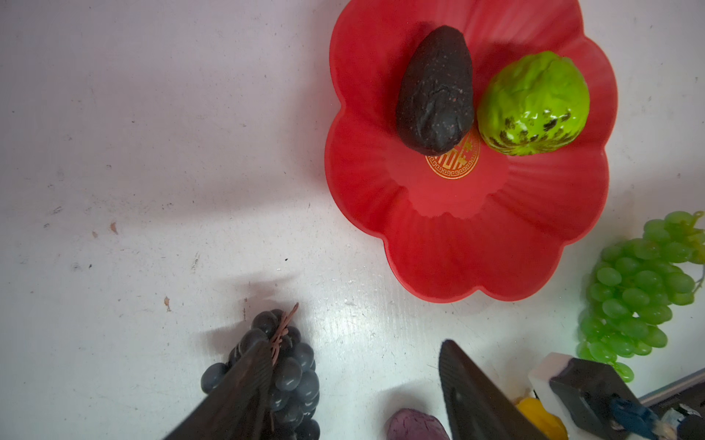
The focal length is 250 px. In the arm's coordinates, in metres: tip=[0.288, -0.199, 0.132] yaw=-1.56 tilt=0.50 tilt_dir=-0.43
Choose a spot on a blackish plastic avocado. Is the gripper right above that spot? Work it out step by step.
Blackish plastic avocado: pixel (434, 106)
Going straight down, the gripper lands at: (320, 276)
Gap right in the image ~ 0.074 m
Gap up in the image ~ 0.120 m
Image right, in the arm's axes = (cos(yaw), sin(yaw)) = (cos(-1.56), sin(-1.56)) = (0.011, -1.000)
Image up, in the arm's axes = (-sin(yaw), cos(yaw)) = (1.000, 0.011)
Move = gap right * image right + gap up * image up = 0.074 * (0.011, -1.000) + 0.120 * (1.000, 0.011) = (0.121, -0.073) m
Target = tip + move = (0.288, -0.199) + (0.121, -0.073) = (0.409, -0.272) m
Distance to move = sqrt(0.121**2 + (-0.073)**2) = 0.141 m
Lined up (within 0.02 m)? 0.141 >= 0.02, so no
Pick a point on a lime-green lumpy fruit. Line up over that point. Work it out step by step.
Lime-green lumpy fruit: pixel (534, 104)
Going straight down, the gripper lands at: (320, 276)
Gap right in the image ~ 0.144 m
Gap up in the image ~ 0.122 m
Image right, in the arm's axes = (cos(yaw), sin(yaw)) = (cos(-1.56), sin(-1.56)) = (0.011, -1.000)
Image up, in the arm's axes = (-sin(yaw), cos(yaw)) = (1.000, 0.011)
Move = gap right * image right + gap up * image up = 0.144 * (0.011, -1.000) + 0.122 * (1.000, 0.011) = (0.124, -0.143) m
Target = tip + move = (0.288, -0.199) + (0.124, -0.143) = (0.412, -0.342) m
Distance to move = sqrt(0.124**2 + (-0.143)**2) = 0.189 m
Already lined up (within 0.02 m)? 0.189 >= 0.02, so no
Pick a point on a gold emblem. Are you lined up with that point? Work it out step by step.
Gold emblem: pixel (451, 165)
Going straight down, the gripper lands at: (320, 276)
Gap right in the image ~ 0.124 m
Gap up in the image ~ 0.093 m
Image right, in the arm's axes = (cos(yaw), sin(yaw)) = (cos(-1.56), sin(-1.56)) = (0.011, -1.000)
Image up, in the arm's axes = (-sin(yaw), cos(yaw)) = (1.000, 0.011)
Move = gap right * image right + gap up * image up = 0.124 * (0.011, -1.000) + 0.093 * (1.000, 0.011) = (0.094, -0.123) m
Target = tip + move = (0.288, -0.199) + (0.094, -0.123) = (0.382, -0.322) m
Distance to move = sqrt(0.094**2 + (-0.123)**2) = 0.155 m
Lined up (within 0.02 m)? 0.155 >= 0.02, so no
